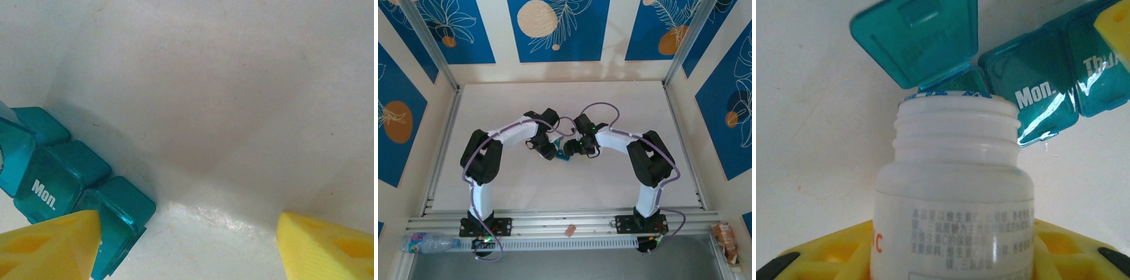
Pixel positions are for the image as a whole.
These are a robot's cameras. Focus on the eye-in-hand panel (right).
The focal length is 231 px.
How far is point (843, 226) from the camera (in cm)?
12.7
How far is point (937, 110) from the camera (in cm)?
5.9
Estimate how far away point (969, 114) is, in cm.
5.8
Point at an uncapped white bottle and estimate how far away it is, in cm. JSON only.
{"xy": [952, 192], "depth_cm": 5.3}
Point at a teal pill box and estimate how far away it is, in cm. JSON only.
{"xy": [1042, 88], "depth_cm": 8.3}
